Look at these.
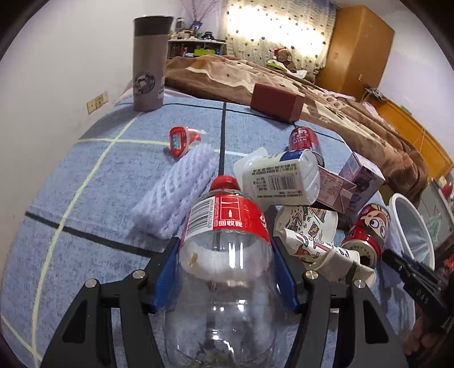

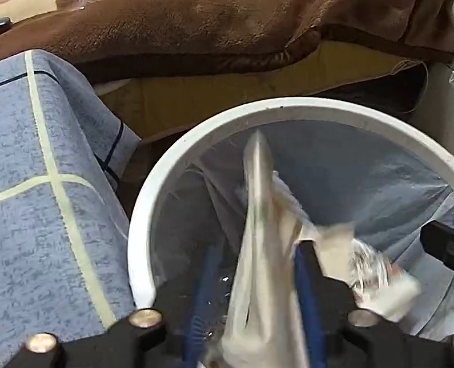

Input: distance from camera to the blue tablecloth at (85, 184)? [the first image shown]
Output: approx. 160 mm
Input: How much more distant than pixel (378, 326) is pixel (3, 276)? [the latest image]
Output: approx. 96 mm
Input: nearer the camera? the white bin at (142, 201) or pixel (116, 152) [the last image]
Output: the white bin at (142, 201)
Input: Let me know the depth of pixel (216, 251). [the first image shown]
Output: approx. 85 mm
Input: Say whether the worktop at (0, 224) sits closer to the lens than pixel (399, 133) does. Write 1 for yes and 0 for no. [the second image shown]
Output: 1
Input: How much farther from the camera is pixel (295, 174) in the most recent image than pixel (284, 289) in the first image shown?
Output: 220 mm
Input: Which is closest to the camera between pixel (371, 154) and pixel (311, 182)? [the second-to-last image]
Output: pixel (311, 182)
